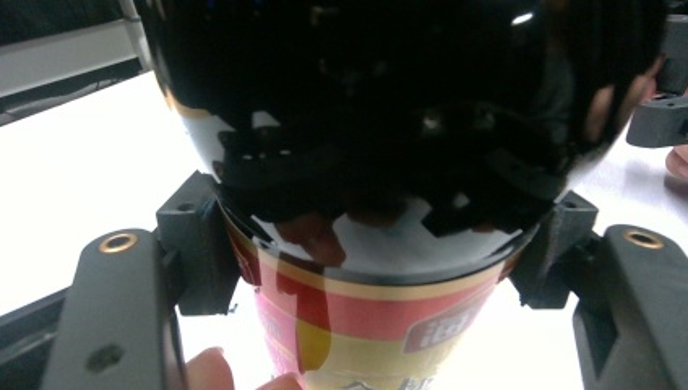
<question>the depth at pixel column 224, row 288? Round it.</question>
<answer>9 centimeters</answer>
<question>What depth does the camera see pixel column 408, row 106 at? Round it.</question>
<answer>4 centimeters</answer>
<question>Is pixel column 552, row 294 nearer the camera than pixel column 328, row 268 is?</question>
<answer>no</answer>
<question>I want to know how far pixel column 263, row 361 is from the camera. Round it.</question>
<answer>22 centimeters</answer>
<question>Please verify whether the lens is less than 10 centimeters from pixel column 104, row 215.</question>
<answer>no</answer>
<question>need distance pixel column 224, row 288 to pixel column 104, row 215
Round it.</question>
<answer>22 centimeters</answer>
